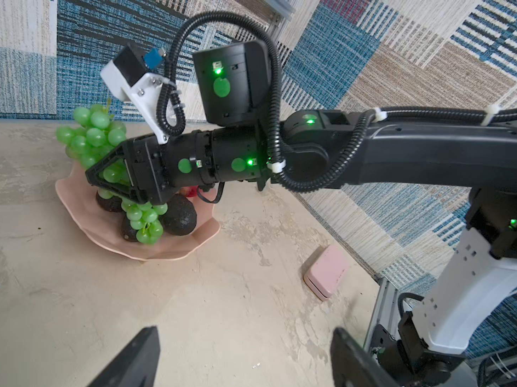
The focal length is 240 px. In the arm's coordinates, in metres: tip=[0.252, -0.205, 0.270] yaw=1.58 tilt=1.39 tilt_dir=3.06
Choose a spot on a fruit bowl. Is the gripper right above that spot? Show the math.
Fruit bowl: pixel (99, 223)
Going straight down, the gripper lands: below the image
Gap right in the image ≈ -0.126 m
Gap up in the image ≈ 0.223 m
Image right, in the arm's axes = (cos(yaw), sin(yaw)) = (cos(1.58), sin(1.58)) = (-0.009, 1.000)
Image up, in the arm's axes = (-sin(yaw), cos(yaw)) = (-1.000, -0.009)
Move = gap right · image right + gap up · image up = -0.126 · (-0.009, 1.000) + 0.223 · (-1.000, -0.009) = (-0.222, -0.128) m
Target = tip + move = (0.252, -0.205) + (-0.222, -0.128) = (0.030, -0.333) m
Length of the move = √((-0.222)² + (-0.128)²) = 0.256 m
Lined up (within 0.02 m)? 0.256 ≥ 0.02, so no
